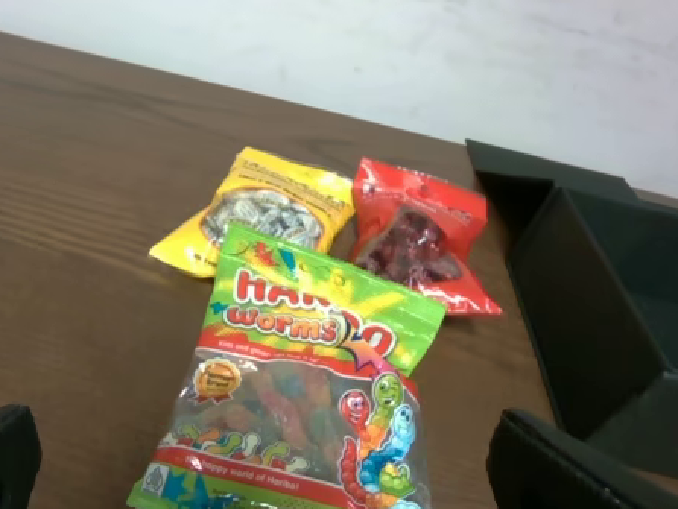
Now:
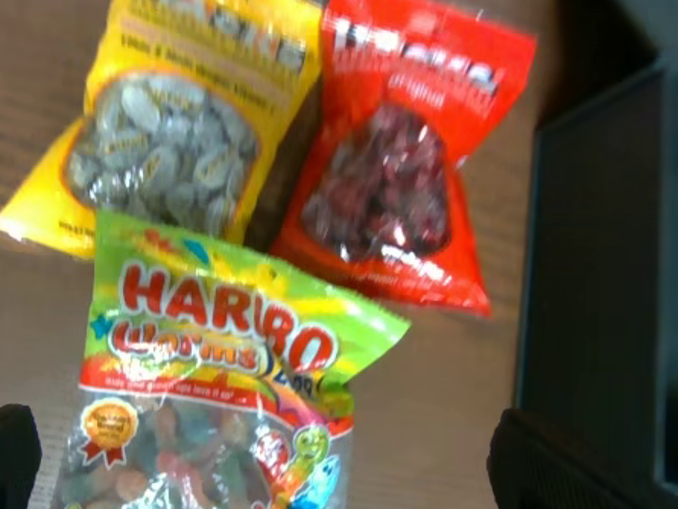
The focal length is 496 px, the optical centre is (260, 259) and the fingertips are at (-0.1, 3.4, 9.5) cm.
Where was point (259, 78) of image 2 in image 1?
[319, 201]
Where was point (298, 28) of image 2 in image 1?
[339, 189]
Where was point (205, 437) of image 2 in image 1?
[297, 388]
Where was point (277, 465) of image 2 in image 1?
[360, 421]
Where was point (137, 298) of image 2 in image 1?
[246, 291]
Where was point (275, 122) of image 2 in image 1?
[332, 222]
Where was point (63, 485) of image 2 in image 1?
[177, 417]
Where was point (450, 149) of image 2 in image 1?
[448, 236]
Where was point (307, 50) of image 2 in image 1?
[345, 201]
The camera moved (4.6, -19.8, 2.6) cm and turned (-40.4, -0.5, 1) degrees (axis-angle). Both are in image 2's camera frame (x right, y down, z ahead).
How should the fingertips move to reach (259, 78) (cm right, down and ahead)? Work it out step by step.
In image 1: (319, 201)
Lens distortion: small
Corrected for the turn = (319, 201) rotated by (40.4, 0.5, -1) degrees = (346, -277)
Shift in y = -277 − 78 = -355 px
Pixels from centre = -277 − 259 = -536 px
Depth = (focal length × move down − pixels from centre × move ahead) / shift = (496 × (-19.8) − (-536) × 2.6) / (-355) = (-9820.8 − (-1393.6)) / (-355) = -8427.2 / (-355) = 23.7 cm
Right of the camera = (x − centre x) × depth / focal length = (259 − 260) × 23.7 / 496 = 0.0 cm
Down from the camera = (y − centre y) × depth / focal length = (78 − 259) × 23.7 / 496 = -8.6 cm
Offset = (right, down, depth) − fingertips = (0.0, -8.6, 23.7) − (-0.1, 3.4, 9.5) = (0.1, -12.0, 14.2) cm
Between the fingers? no
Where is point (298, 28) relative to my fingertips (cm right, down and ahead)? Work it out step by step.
In image 1: (339, 189)
Lens distortion: small
Corrected for the turn = (339, 189) rotated by (40.4, 0.5, -1) degrees = (378, -304)
Shift in y = -304 − 28 = -332 px
Pixels from centre = -304 − 259 = -563 px
Depth = (focal length × move down − pixels from centre × move ahead) / shift = (496 × (-19.8) − (-563) × 2.6) / (-332) = (-9820.8 − (-1463.8)) / (-332) = -8357 / (-332) = 25.2 cm
Right of the camera ≈ 1.9 cm
Down from the camera ≈ -11.9 cm
Offset = (right, down, depth) − fingertips = (1.9, -11.9, 25.2) − (-0.1, 3.4, 9.5) = (2.0, -15.3, 15.7) cm
Between the fingers? no
